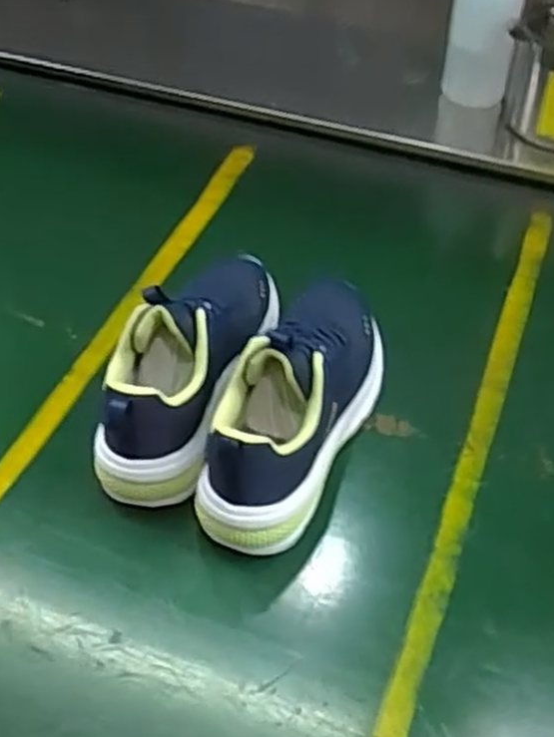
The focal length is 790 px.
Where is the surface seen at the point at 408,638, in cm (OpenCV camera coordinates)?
(9.0, 18.5, 52.4)

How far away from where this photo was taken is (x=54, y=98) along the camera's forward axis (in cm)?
102.4

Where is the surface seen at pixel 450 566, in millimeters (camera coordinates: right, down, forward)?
(127, 145, 564)

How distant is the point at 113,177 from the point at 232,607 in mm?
541

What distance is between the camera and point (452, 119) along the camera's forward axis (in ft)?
3.26

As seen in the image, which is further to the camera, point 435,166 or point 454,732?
point 435,166

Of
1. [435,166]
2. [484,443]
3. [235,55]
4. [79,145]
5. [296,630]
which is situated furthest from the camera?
[235,55]

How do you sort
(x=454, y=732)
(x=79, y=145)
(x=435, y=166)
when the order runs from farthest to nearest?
(x=79, y=145), (x=435, y=166), (x=454, y=732)

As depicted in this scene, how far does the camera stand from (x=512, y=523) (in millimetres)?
587

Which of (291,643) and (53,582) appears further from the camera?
(53,582)

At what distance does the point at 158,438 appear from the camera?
56.9 centimetres

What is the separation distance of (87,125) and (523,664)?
78.2cm

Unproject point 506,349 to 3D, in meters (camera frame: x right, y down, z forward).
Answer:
(0.206, -0.017, 0.703)

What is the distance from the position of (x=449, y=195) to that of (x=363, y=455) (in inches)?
14.44

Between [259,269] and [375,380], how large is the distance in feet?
0.49

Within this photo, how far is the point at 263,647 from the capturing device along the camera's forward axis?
531mm

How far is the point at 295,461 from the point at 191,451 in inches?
3.11

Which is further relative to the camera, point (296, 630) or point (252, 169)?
point (252, 169)

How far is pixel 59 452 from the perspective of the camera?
643 millimetres

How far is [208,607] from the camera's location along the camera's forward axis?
558mm

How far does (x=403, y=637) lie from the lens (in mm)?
525

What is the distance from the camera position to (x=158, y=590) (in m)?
0.57

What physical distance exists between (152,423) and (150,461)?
1.22 inches
